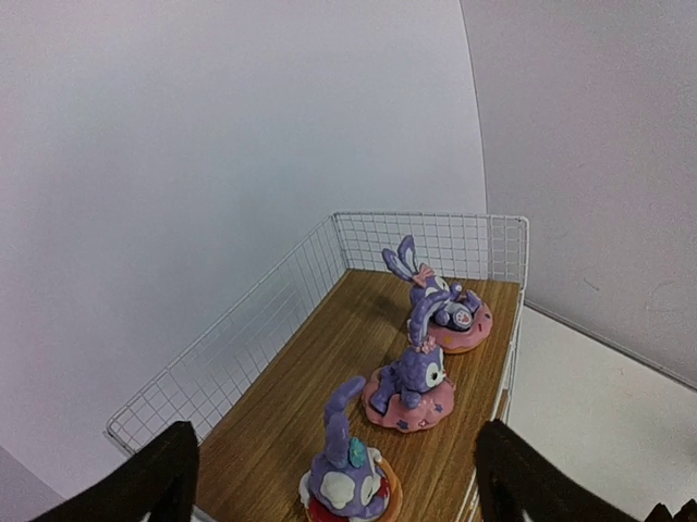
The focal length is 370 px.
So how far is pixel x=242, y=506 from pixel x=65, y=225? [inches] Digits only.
16.4
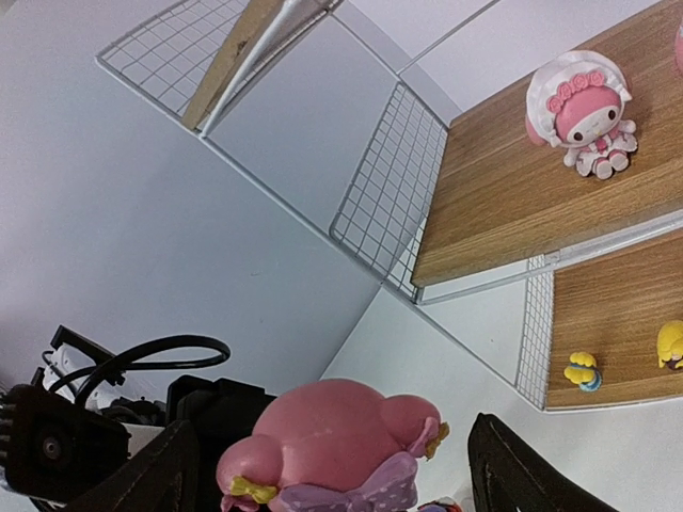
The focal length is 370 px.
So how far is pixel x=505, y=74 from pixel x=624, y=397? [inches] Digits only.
23.7
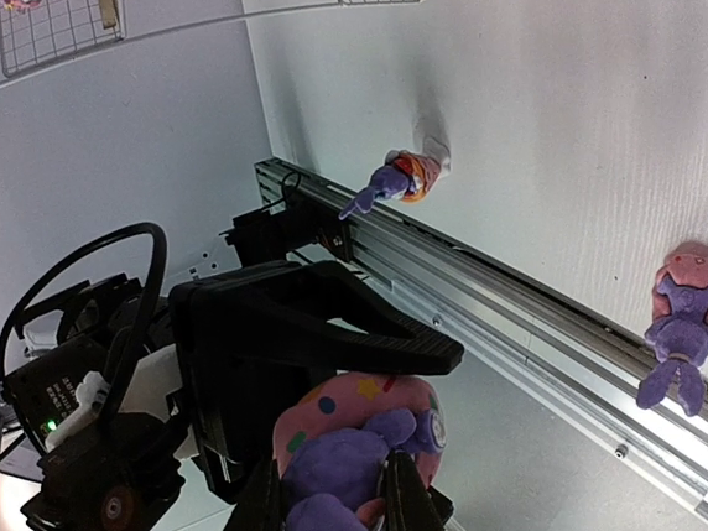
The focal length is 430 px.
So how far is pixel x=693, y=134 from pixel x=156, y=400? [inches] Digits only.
11.9
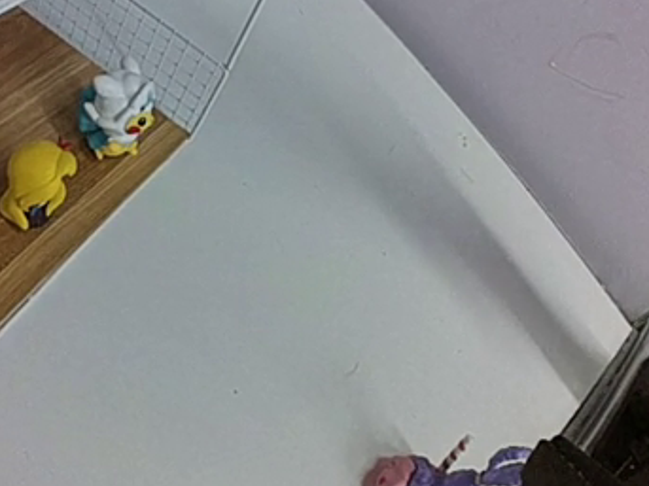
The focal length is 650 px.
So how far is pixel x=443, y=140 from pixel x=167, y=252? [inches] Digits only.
14.9
